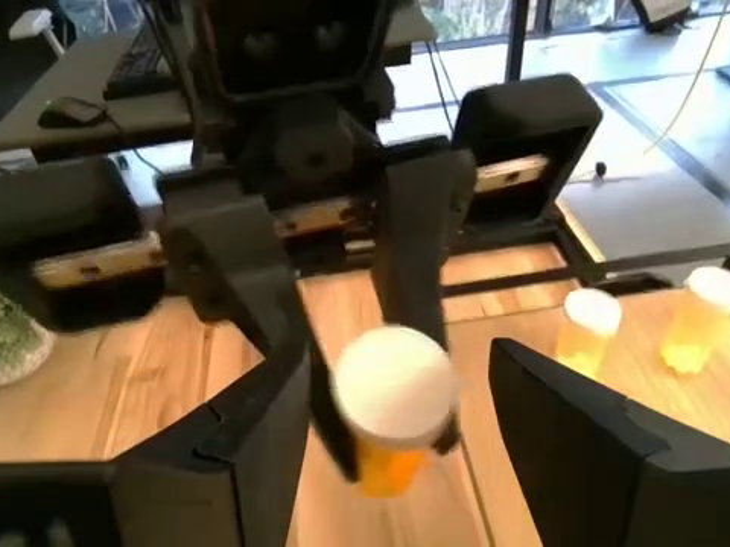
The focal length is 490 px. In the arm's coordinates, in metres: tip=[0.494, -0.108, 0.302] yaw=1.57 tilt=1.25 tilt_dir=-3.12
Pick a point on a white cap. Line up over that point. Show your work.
White cap: pixel (393, 380)
Going straight down, the gripper lands at: (409, 366)
Gap right in the image ≈ -0.004 m
Gap up in the image ≈ -0.003 m
Image right, in the arm's axes = (cos(yaw), sin(yaw)) = (cos(1.57), sin(1.57)) = (0.001, 1.000)
Image up, in the arm's axes = (-sin(yaw), cos(yaw)) = (-1.000, 0.001)
Move = gap right × image right + gap up × image up = -0.004 × (0.001, 1.000) + (-0.003) × (-1.000, 0.001) = (0.003, -0.004) m
Target = tip + move = (0.494, -0.108) + (0.003, -0.004) = (0.497, -0.112) m
Length of the move = √(0.003² + (-0.004)²) = 0.005 m
Lined up before moving (within 0.02 m)? 0.005 < 0.02, so yes
